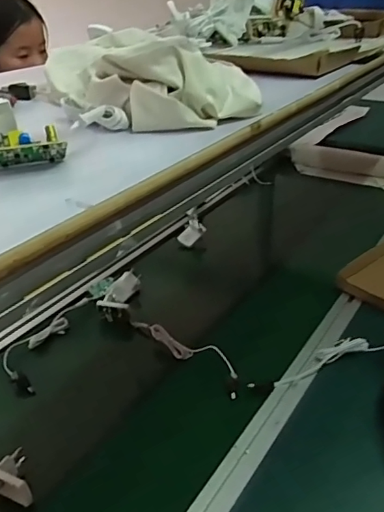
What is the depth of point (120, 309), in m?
0.794
